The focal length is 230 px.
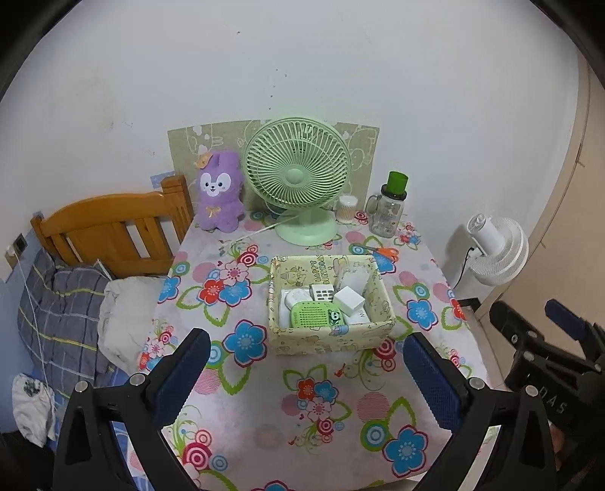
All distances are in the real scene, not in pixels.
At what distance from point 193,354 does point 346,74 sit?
0.65 metres

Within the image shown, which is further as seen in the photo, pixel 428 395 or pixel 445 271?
pixel 445 271

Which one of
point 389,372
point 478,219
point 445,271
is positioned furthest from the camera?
point 445,271

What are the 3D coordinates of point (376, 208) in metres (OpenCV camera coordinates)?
(0.201, -0.158, 0.624)

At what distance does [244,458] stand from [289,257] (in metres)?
0.36

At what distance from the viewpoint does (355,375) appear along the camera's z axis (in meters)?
0.37

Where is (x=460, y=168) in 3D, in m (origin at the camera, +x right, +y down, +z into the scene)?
(0.551, -0.339, 0.638)

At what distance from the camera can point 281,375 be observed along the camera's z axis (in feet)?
1.20

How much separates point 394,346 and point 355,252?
10.54 inches

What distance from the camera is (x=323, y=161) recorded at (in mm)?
398

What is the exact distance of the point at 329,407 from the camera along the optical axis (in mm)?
326

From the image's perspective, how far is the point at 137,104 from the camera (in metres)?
0.40

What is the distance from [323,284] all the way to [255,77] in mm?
534

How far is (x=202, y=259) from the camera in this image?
54.7 centimetres

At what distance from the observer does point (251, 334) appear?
16.36 inches

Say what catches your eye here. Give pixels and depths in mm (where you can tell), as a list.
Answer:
- cotton swab jar (347, 208): 644 mm
- green desk fan (297, 178): 422 mm
- yellow patterned box (333, 342): 353 mm
- green-capped glass bottle (390, 208)
- flowered table (265, 416): 310 mm
- white cube charger (350, 300): 407 mm

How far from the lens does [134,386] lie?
5.9 cm

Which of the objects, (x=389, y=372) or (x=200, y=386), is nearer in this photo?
(x=200, y=386)
